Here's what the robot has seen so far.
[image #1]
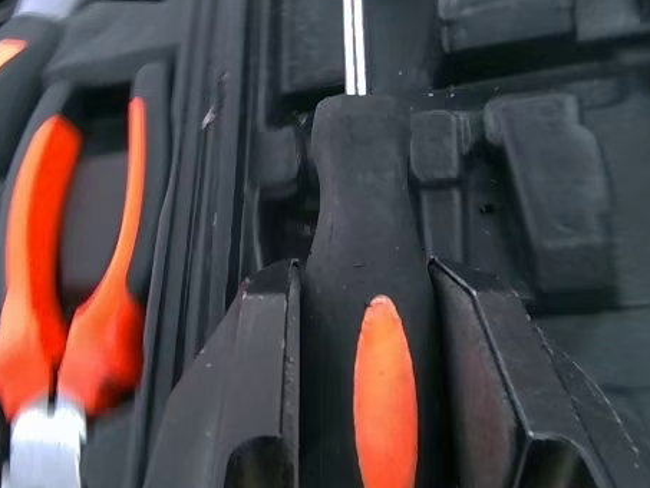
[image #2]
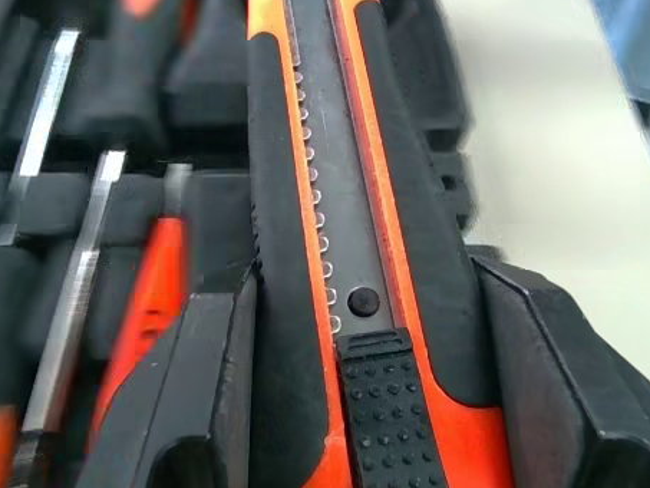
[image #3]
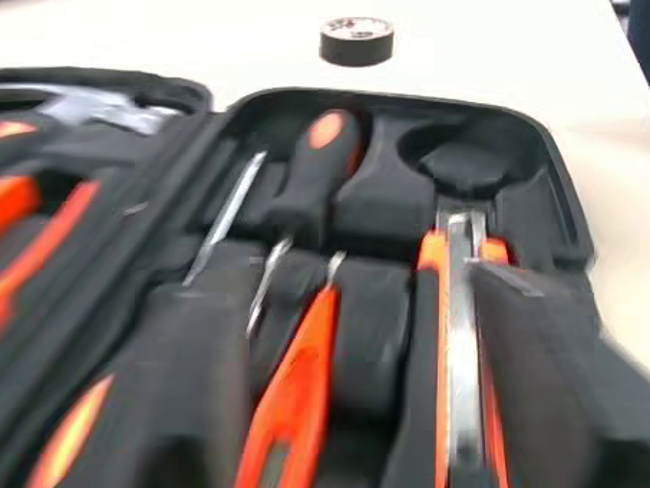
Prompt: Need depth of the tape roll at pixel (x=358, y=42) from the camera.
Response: 14.3 inches

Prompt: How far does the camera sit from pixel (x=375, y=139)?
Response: 9.3 inches

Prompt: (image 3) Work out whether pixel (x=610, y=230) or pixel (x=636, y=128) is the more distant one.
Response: Pixel (x=636, y=128)

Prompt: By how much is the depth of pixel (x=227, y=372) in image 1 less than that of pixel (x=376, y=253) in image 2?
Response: 1.5 inches

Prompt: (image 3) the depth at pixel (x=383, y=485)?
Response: 4.9 inches

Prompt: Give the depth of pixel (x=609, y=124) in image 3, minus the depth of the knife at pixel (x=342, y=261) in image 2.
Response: 7.3 inches

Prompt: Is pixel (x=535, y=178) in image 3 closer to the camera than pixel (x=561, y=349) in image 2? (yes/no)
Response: No

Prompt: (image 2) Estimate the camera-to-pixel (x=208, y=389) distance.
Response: 2.6 inches

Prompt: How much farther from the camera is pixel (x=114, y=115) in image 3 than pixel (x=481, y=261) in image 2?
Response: 6.2 inches

